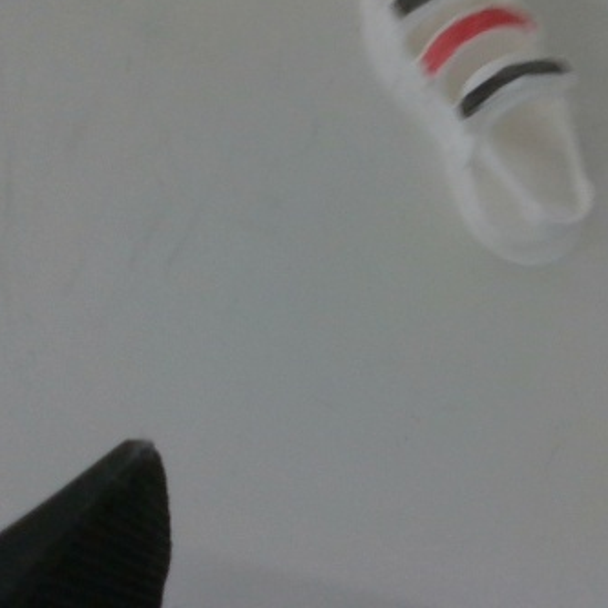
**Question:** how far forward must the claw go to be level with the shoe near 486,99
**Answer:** approximately 16.2 centimetres

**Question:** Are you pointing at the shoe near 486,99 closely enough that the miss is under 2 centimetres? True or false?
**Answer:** false

